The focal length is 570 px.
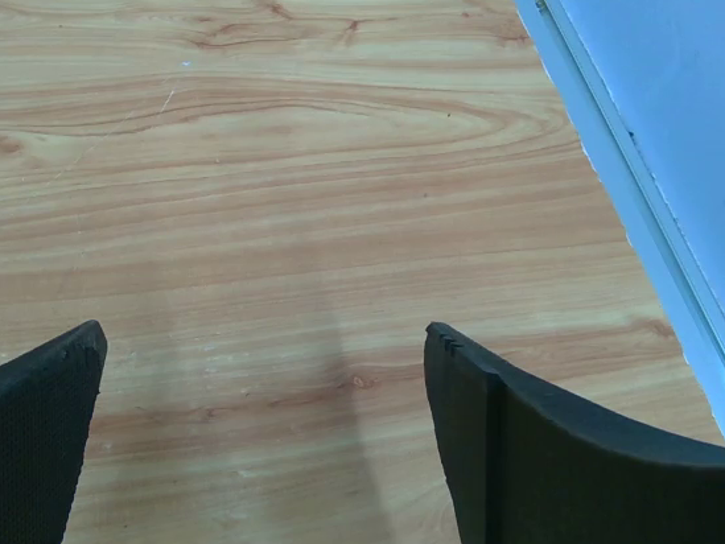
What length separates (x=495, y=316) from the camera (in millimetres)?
237

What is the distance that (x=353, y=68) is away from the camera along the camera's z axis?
26.9 cm

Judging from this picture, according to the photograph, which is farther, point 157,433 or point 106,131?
point 106,131

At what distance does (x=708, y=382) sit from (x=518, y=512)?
0.234 meters

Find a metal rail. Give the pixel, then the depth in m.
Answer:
(645,214), 0.341 m

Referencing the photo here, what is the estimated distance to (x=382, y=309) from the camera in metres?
0.222

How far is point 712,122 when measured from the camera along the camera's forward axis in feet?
1.055

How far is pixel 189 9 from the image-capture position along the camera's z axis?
25.3 cm

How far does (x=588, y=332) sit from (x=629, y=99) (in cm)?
18.0

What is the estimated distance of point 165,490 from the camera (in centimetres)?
17.2

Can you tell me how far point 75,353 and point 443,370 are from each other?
84mm

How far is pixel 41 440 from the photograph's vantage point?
104 mm

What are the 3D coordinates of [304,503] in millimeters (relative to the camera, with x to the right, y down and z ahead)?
(-19, 75, 185)

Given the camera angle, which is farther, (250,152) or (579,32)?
(579,32)

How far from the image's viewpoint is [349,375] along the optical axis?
0.207 m

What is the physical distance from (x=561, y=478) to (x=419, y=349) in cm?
14.0

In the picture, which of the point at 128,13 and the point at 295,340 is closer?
the point at 295,340

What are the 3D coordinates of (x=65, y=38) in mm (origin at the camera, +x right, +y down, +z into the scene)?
(-127, -100, 226)
